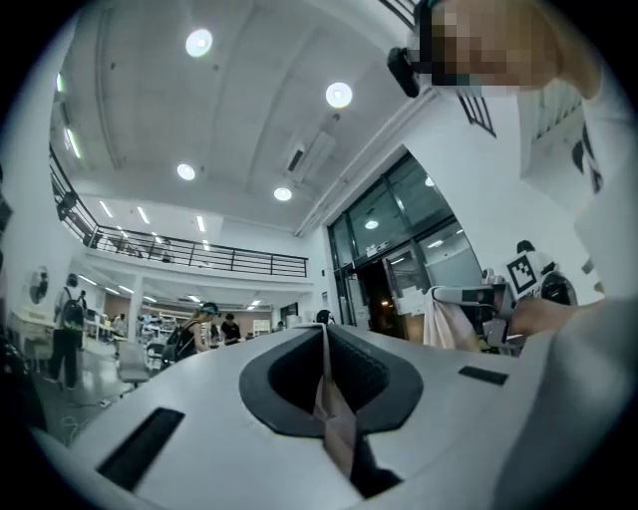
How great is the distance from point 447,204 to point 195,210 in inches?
261.86

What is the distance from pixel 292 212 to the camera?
5.946m

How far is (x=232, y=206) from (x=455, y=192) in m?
5.979

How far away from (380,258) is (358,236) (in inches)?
44.24

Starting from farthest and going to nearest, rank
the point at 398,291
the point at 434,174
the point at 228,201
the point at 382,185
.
the point at 228,201 → the point at 382,185 → the point at 398,291 → the point at 434,174

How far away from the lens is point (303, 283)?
4999 millimetres

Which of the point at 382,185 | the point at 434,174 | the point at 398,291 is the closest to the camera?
the point at 434,174

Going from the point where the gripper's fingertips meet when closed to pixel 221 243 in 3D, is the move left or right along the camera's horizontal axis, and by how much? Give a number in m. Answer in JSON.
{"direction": "left", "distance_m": 3.359}

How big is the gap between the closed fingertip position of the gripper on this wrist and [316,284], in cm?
487.7

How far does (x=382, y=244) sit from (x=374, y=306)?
1.440 metres

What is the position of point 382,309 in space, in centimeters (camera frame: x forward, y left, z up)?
(311.0, -127.5, -123.6)

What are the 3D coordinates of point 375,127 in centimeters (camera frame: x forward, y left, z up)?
(322.5, -135.2, 337.0)

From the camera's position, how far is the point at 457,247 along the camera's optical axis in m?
2.022

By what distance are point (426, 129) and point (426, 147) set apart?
1.602 feet

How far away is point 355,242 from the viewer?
4213 mm

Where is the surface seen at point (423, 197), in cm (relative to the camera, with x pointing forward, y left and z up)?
(264.7, -200.1, 114.1)

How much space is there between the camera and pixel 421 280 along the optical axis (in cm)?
242.8

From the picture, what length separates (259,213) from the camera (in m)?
5.152

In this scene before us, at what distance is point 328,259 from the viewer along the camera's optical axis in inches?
186.67

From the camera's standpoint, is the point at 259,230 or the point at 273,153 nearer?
the point at 273,153

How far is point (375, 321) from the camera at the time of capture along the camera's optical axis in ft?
10.493

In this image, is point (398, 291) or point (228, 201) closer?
point (398, 291)

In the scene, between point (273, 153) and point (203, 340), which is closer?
point (203, 340)

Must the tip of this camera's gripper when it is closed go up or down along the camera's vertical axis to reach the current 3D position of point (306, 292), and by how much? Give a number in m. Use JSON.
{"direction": "down", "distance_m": 1.269}

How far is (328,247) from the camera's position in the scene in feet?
16.281

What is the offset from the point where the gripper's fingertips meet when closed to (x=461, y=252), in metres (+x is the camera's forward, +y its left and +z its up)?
(1.848, -2.207, 0.072)

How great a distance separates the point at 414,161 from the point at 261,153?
13.816 feet
